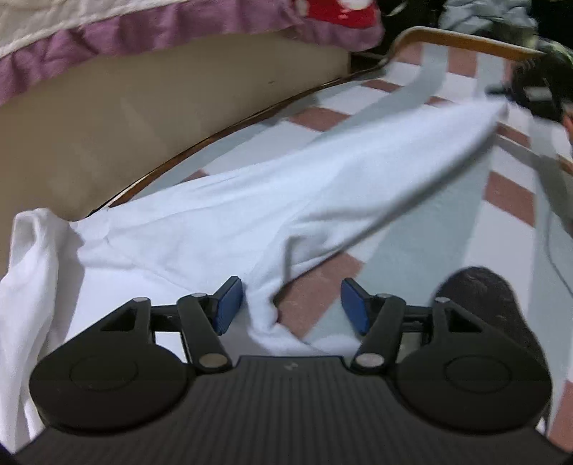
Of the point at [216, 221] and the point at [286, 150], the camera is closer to the point at [216, 221].
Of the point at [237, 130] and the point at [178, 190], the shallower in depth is the point at [178, 190].
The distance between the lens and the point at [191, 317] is 8.4 cm.
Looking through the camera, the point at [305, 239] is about 16.4 cm away.
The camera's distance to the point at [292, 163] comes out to 21.2 cm.
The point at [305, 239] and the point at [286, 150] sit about 12.7 cm from each other.
